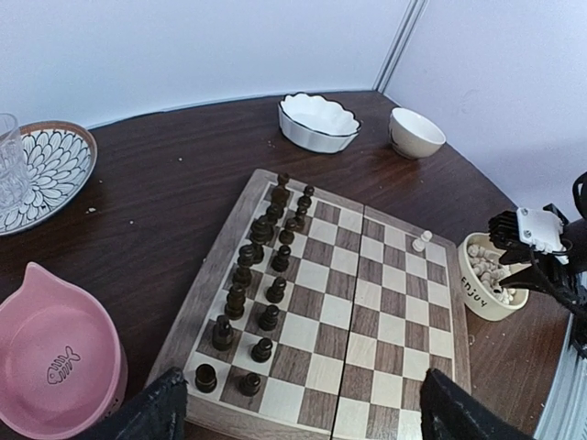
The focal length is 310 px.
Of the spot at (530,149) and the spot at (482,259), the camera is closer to the spot at (482,259).
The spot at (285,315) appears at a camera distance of twenty-six centimetres.
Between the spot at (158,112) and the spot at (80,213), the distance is twenty-four centimetres.
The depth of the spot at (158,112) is forty-five centimetres.
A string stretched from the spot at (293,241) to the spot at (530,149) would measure sixty-three centimetres.
